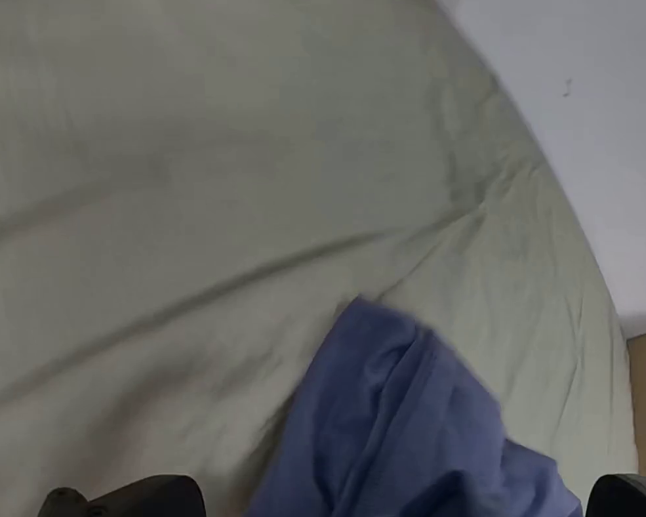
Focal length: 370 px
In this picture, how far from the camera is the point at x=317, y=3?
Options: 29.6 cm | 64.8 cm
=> 29.6 cm
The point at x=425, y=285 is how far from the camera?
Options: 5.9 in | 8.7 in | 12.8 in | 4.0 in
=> 8.7 in
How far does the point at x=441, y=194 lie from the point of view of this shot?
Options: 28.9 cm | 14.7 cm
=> 28.9 cm
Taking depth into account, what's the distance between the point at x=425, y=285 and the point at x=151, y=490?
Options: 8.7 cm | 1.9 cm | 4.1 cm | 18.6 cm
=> 18.6 cm
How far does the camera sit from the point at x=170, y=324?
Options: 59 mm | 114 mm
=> 114 mm
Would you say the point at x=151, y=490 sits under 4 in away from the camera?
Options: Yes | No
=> Yes
